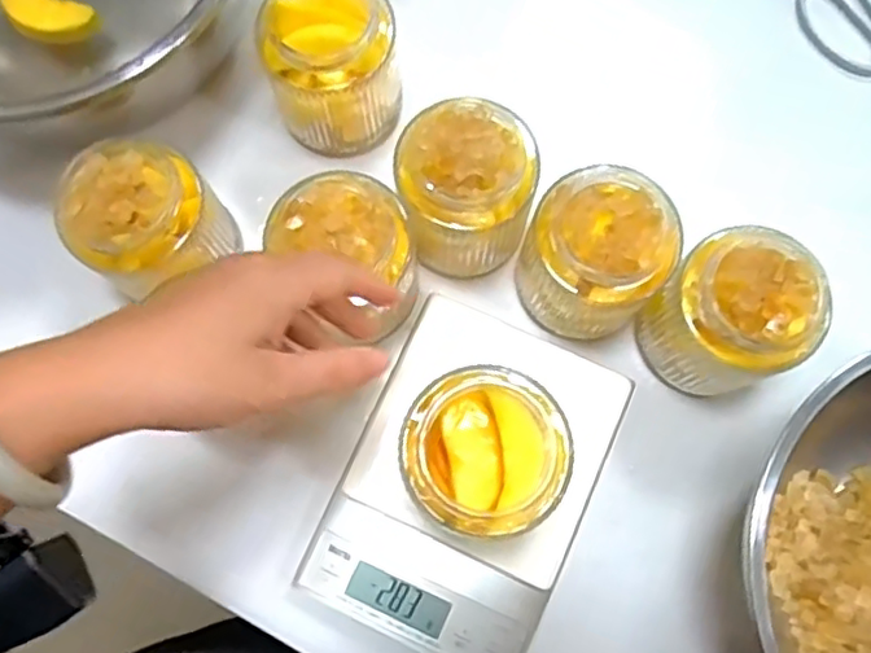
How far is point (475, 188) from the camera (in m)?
0.431
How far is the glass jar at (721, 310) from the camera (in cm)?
45.8
